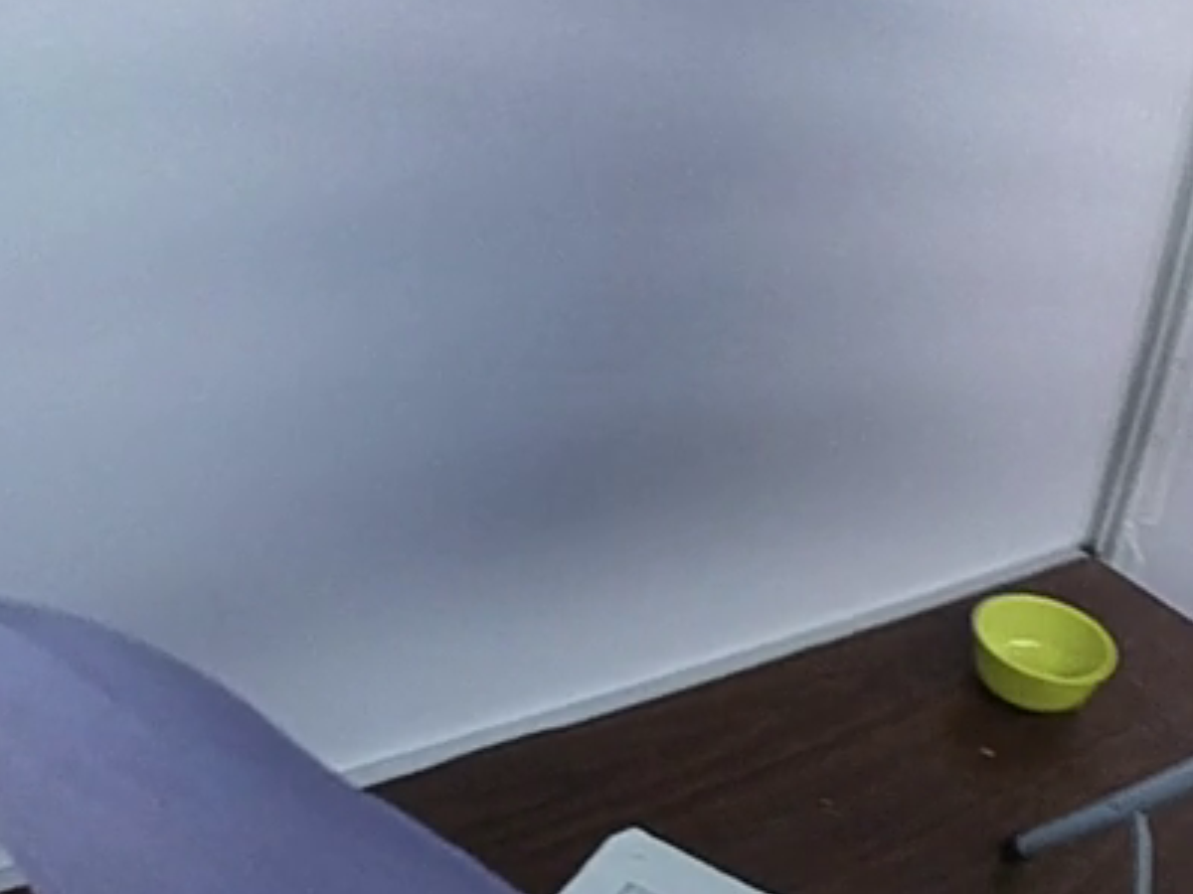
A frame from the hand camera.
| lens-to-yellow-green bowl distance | 78.5 cm |
